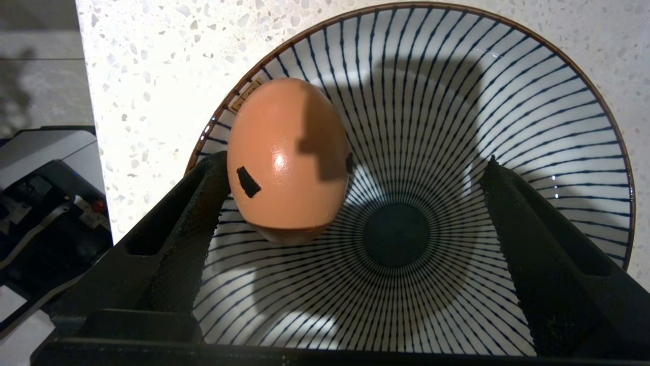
Query: Give a pixel on a striped plate, and its distance along the optical axis in centimetres. (Use "unknown" if it's out of view.)
Result: column 507, row 101, 11.9 centimeters
Query: Okay, how far behind the egg at column 286, row 162 does pixel column 396, row 192 sit? Give it in centimetres. (Use "unknown" if it's out of view.)
Result: That's about 4.7 centimeters.
Query: At what distance from the camera does pixel column 625, row 235 appear? Give it in centimetres.
Result: 12.2 centimeters or so.
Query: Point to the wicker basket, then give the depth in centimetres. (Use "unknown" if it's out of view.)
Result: unknown
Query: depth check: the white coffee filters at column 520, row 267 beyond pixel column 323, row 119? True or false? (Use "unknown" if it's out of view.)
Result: unknown
Query: Tell me the distance from the viewpoint to pixel column 99, row 57. Give it in centimetres.
Result: That's 12.6 centimeters.
